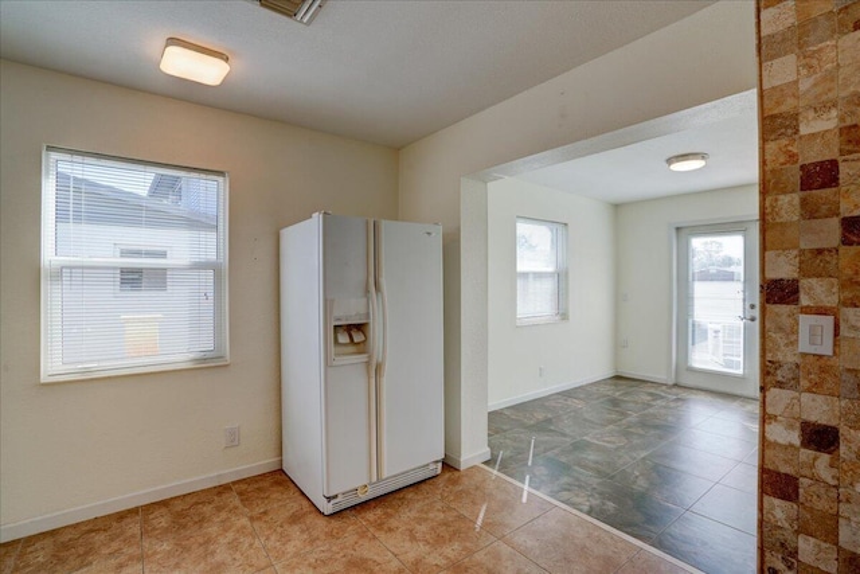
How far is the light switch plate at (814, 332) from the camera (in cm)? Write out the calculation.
Edge pixels: (816, 314), (816, 355)
Actual size ≈ 12.0 cm
Size in pixels = 355 − 314 = 41 px
Focal length ≈ 400 px
Depth = focal length × actual size / size in pixels = 400 × 12.0 / 41 = 117.1 cm
